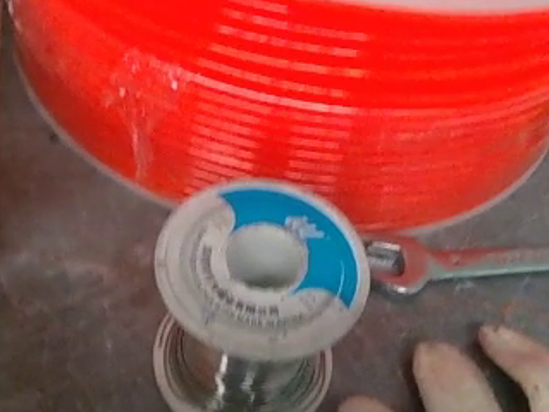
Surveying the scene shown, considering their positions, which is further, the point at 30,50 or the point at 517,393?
the point at 30,50

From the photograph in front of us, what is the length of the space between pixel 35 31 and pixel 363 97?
0.14 m

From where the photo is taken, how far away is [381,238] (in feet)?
0.91

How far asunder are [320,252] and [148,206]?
0.340ft

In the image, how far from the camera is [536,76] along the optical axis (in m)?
0.24

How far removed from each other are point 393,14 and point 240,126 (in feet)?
0.23

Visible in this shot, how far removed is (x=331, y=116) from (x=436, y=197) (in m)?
0.07

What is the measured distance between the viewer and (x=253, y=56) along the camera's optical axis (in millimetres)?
214

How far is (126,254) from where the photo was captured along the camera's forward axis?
0.26m

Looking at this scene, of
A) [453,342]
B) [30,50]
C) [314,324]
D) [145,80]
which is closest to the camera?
[314,324]

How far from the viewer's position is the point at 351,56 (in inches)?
8.29

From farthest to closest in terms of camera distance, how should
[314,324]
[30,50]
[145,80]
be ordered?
1. [30,50]
2. [145,80]
3. [314,324]

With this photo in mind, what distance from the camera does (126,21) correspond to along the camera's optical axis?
22.2cm

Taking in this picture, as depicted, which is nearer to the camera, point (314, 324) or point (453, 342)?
point (314, 324)

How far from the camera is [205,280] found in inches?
7.49

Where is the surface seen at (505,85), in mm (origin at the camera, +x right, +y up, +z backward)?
(83, 43, -236)

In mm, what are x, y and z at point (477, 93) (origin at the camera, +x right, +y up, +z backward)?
(72, 40, -234)

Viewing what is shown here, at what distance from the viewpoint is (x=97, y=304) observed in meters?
0.25

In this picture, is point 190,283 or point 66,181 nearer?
point 190,283

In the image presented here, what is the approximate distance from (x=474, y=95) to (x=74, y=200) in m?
0.16

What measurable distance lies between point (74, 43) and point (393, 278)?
0.15 meters

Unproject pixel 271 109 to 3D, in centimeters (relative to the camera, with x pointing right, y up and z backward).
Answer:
(-0.1, 3.3, -22.8)

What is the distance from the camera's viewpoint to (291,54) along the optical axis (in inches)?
8.32
